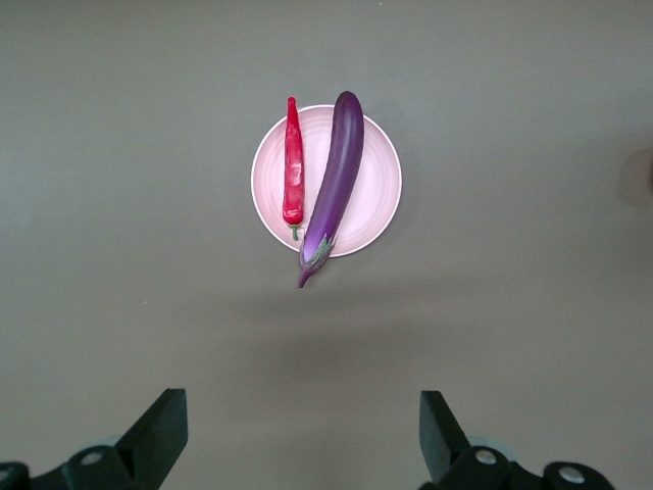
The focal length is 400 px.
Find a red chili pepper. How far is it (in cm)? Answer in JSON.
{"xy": [293, 176], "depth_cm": 51.2}
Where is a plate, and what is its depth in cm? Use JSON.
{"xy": [372, 204], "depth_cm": 53.1}
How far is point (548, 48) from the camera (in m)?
0.513
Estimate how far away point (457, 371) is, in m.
0.567
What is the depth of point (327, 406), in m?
0.579
